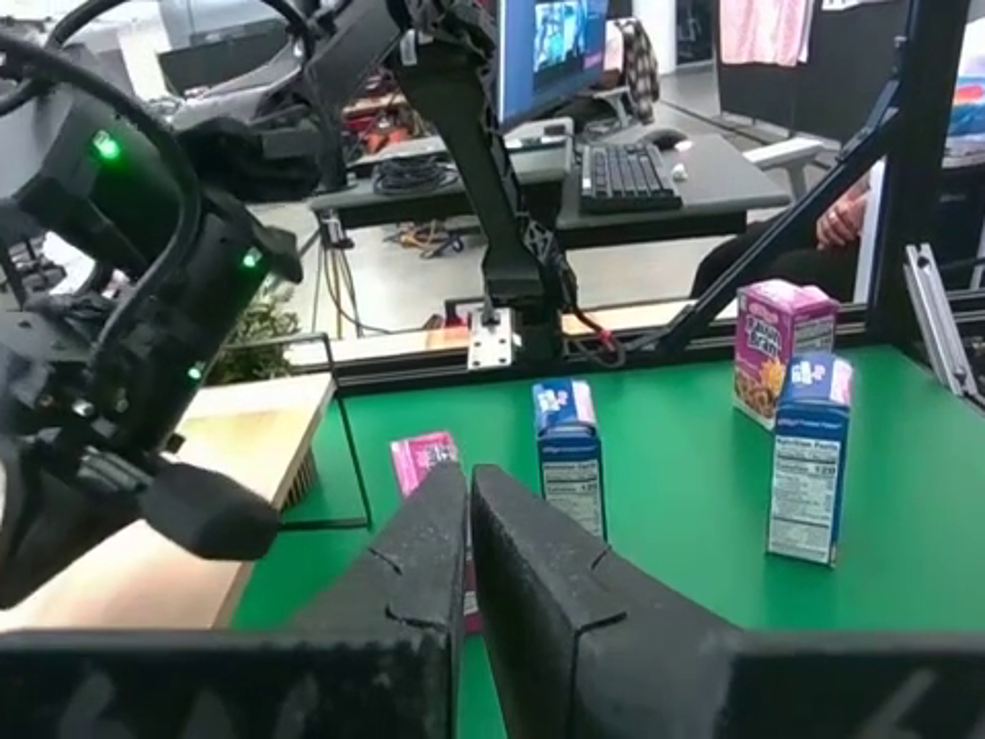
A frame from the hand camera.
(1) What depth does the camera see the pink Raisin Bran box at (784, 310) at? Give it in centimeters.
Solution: Around 53.4 cm.
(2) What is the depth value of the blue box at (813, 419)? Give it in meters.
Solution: Somewhere near 0.405 m.
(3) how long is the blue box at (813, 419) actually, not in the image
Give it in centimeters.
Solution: Looks like 13.9 cm.
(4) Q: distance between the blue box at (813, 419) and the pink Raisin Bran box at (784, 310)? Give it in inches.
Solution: I'd say 6.4 in.
